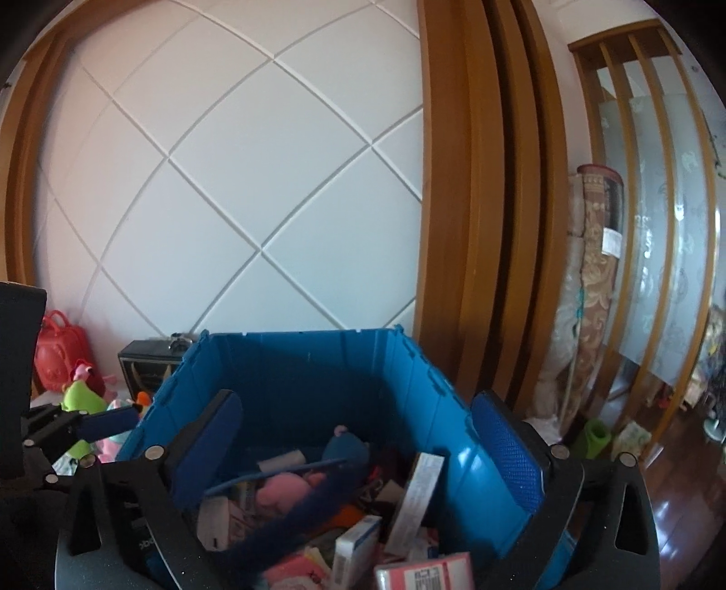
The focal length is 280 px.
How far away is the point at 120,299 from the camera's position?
652mm

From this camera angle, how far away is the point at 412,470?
0.30 meters

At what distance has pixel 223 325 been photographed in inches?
29.15

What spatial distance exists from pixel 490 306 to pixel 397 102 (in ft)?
2.06

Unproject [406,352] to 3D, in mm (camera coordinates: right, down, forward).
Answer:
(84, 74, 472)

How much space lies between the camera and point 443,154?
1.941 feet

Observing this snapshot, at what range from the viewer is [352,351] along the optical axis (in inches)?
21.82

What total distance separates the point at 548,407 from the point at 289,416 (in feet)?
3.00

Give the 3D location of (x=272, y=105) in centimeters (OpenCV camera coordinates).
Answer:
(-22.8, -54.8, 57.9)

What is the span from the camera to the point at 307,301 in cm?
76.2

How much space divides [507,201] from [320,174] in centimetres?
50.7

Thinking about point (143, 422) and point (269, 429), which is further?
point (269, 429)

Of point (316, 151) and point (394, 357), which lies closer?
point (394, 357)

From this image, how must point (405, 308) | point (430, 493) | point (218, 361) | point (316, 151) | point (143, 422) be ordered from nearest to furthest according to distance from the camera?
point (143, 422), point (430, 493), point (218, 361), point (316, 151), point (405, 308)

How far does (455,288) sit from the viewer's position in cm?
70.5

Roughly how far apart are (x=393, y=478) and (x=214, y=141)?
84.6 cm

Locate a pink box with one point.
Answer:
[424, 574]

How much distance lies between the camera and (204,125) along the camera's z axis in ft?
1.84
